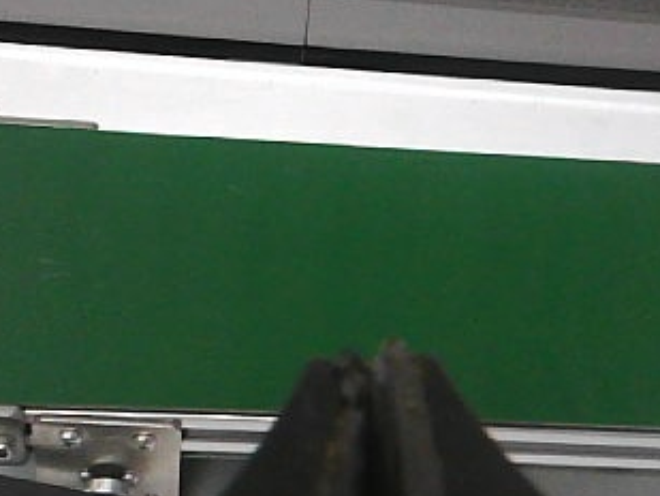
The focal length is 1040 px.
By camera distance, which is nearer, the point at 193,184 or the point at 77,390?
the point at 77,390

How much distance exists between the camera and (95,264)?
1.335ft

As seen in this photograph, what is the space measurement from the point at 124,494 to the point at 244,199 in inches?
5.16

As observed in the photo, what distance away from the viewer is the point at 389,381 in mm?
106

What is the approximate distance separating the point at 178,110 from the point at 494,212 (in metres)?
0.223

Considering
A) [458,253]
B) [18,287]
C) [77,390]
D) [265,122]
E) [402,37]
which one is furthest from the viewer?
[402,37]

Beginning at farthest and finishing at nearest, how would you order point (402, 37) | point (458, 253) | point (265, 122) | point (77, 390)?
point (402, 37) → point (265, 122) → point (458, 253) → point (77, 390)

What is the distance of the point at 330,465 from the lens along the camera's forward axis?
3.55 inches

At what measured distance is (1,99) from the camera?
0.584m

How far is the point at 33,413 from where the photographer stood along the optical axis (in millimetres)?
357

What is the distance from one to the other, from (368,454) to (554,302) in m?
0.317

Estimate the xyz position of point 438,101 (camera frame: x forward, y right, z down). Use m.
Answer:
(0.618, 0.065, -0.087)

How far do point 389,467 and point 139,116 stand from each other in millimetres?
505

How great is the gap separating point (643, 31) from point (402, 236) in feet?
0.902

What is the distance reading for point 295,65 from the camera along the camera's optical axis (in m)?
0.634

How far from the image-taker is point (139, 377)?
37.1 cm

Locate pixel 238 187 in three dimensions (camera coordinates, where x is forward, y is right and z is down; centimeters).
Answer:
(44.5, -3.9, -2.6)

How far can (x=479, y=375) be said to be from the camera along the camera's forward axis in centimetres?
38.2

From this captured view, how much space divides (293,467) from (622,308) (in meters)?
0.342

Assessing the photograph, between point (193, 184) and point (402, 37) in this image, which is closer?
point (193, 184)

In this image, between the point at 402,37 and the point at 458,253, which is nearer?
the point at 458,253

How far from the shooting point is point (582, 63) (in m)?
0.639

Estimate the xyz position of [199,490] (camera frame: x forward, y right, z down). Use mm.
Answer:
(410, -50, 92)
